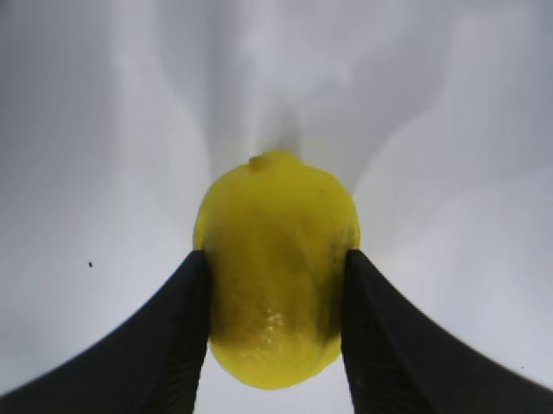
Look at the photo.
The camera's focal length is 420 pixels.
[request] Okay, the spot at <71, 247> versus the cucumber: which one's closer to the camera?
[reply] I can't answer that: there isn't a cucumber in the photo.
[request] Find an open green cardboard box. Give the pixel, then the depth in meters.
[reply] There isn't an open green cardboard box in this view.
